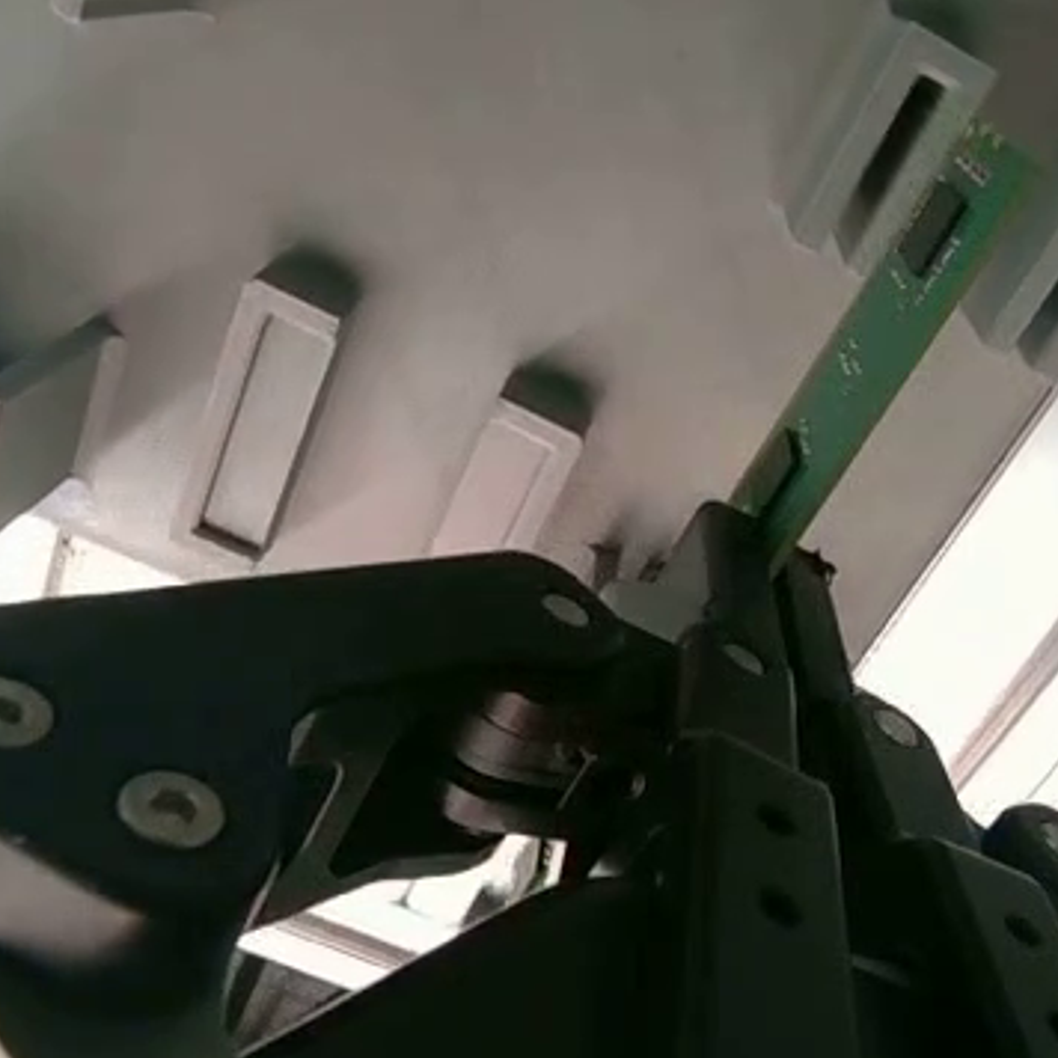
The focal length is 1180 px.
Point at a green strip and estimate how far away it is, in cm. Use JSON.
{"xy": [860, 372], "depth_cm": 16.3}
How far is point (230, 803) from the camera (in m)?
0.077
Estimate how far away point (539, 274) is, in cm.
21.0
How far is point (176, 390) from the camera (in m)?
0.225
